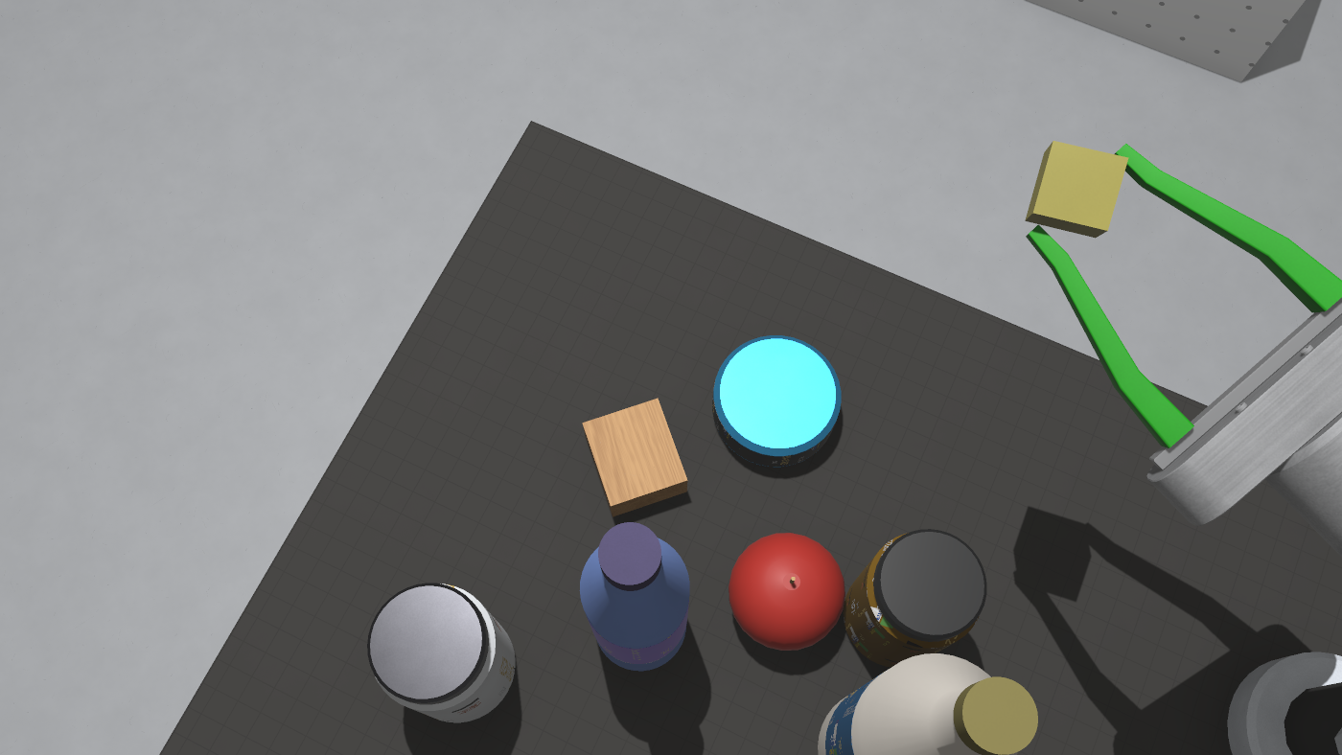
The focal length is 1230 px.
Work out how far the bottle at (932, 712) is from the block at (1076, 189). Use millimeters.
235 mm
farther from camera: the point at (394, 598) than the block at (1076, 189)? (yes/no)
Yes
distance from camera to the jar at (441, 652) in millimeters?
Roughly 673 mm from the viewpoint.
